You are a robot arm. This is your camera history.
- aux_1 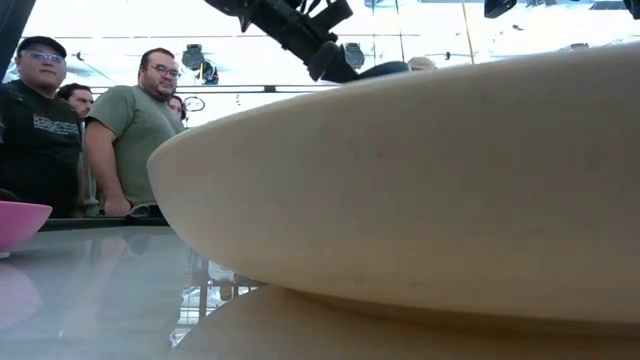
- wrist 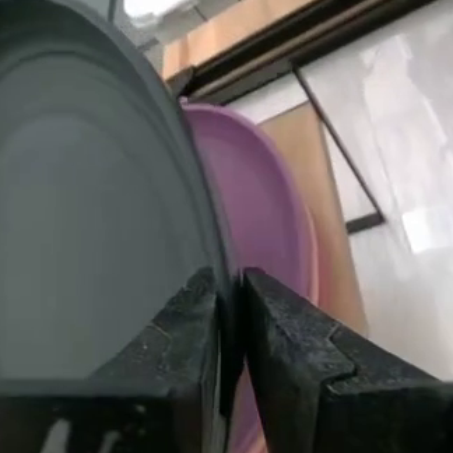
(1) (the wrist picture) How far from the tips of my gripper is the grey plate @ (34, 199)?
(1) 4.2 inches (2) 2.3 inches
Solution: 1
